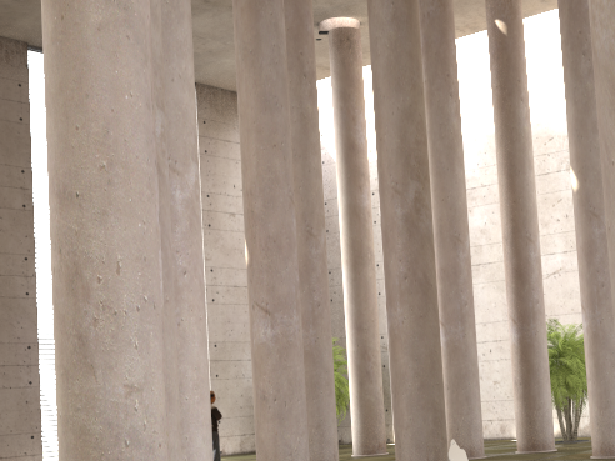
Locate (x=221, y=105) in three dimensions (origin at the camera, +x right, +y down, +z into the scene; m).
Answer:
(-2.43, -3.58, 32.62)

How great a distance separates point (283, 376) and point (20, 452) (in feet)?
39.0

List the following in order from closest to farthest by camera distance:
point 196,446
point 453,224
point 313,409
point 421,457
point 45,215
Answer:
point 196,446 < point 421,457 < point 313,409 < point 453,224 < point 45,215

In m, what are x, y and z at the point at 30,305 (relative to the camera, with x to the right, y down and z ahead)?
(-6.54, 1.81, 27.04)

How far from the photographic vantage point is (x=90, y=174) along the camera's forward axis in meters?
8.17

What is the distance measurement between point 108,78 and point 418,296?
8.97 metres

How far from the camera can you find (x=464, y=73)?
30.7 m

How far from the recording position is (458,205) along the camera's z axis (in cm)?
2260

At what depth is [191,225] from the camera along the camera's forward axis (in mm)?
14581

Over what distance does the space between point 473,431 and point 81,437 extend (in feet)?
49.3

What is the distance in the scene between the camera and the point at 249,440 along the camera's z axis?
31460 millimetres

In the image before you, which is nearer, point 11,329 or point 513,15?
point 513,15

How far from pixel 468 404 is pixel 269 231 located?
7212mm

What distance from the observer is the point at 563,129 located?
2837cm

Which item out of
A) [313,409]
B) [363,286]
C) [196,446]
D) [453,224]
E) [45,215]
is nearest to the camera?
[196,446]

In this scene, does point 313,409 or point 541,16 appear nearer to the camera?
point 313,409

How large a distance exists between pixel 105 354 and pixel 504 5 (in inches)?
700

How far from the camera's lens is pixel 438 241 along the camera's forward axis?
22.6 meters

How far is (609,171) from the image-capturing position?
26.6ft

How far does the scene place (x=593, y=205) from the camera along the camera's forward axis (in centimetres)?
2004

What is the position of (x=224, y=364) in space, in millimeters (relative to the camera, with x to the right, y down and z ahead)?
(-2314, 3751, 31221)

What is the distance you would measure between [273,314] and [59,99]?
8.75 metres

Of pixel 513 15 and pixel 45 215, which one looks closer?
pixel 513 15
